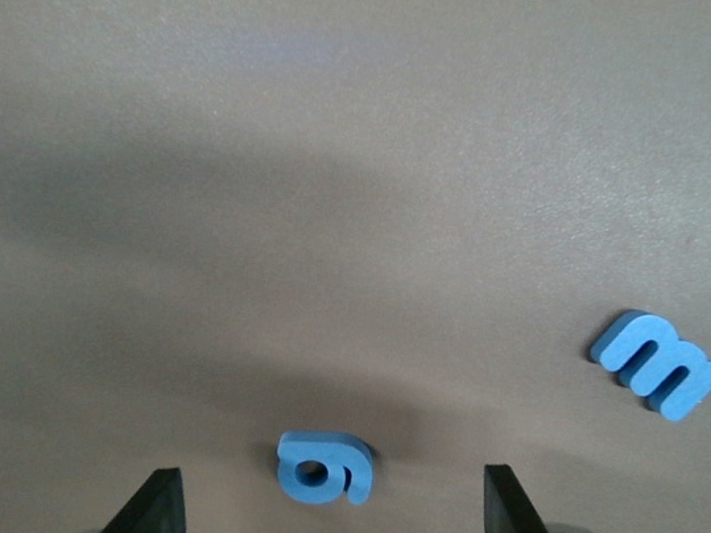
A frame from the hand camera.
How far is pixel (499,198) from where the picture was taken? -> Roughly 163 millimeters.
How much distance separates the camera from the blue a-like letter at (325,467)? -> Roughly 179 millimeters.
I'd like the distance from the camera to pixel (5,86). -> Roughly 167 millimeters.
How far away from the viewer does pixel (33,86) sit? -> Roughly 166 millimeters.
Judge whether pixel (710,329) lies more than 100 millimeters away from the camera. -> Yes.
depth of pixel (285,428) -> Roughly 178 millimeters.
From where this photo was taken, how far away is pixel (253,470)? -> Roughly 181 millimeters.
